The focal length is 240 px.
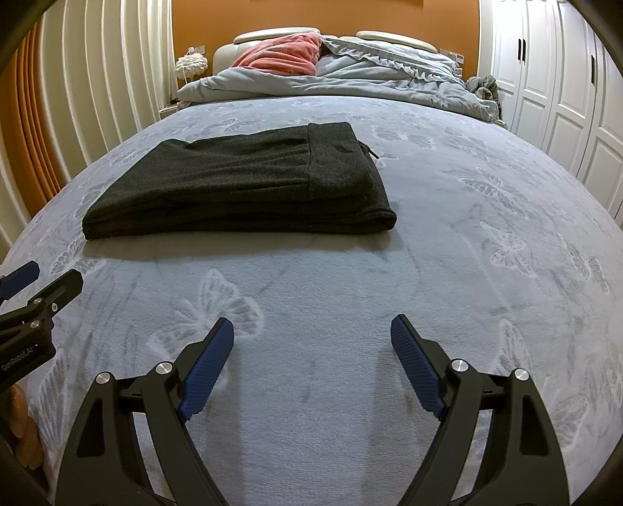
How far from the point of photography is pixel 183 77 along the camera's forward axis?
1341mm

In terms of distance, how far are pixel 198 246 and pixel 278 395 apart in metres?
0.13

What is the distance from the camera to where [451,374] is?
6.7cm

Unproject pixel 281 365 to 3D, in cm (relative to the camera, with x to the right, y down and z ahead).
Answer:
(-1.7, 5.9, 11.7)

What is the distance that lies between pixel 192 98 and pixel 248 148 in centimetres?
109.5

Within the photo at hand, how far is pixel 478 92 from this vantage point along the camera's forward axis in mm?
1229

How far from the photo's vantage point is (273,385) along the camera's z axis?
0.11m

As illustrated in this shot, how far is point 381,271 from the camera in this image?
0.17 m

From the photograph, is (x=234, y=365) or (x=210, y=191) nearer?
(x=234, y=365)

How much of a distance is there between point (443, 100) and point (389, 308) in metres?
1.18

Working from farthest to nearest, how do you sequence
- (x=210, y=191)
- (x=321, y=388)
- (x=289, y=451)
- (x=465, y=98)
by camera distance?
(x=465, y=98) → (x=210, y=191) → (x=321, y=388) → (x=289, y=451)

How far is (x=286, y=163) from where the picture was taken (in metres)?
0.21

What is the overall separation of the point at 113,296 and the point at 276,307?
141 millimetres

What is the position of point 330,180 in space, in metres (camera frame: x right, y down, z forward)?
(0.013, -0.058, 0.181)

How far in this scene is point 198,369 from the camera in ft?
0.24

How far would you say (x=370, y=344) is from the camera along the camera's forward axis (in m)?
0.13

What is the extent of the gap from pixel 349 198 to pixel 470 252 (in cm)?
11.8

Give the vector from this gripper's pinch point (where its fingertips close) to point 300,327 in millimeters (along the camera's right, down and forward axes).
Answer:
(-9, 5, 5)

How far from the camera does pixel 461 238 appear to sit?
0.631 feet

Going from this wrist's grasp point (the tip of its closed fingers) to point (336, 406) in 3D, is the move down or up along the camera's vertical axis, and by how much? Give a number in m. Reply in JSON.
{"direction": "down", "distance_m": 0.038}

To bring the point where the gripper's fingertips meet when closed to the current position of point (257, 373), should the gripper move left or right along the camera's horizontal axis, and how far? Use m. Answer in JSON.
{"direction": "left", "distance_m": 0.031}

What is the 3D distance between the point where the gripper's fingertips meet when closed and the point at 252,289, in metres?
0.05

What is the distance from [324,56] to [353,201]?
1362 millimetres

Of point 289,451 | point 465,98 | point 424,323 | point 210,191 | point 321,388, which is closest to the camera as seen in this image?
point 289,451

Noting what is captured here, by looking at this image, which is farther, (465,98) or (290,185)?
(465,98)

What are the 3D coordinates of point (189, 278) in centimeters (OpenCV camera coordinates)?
(-9.1, 1.7, 15.9)

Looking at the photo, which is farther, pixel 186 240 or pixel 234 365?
pixel 186 240
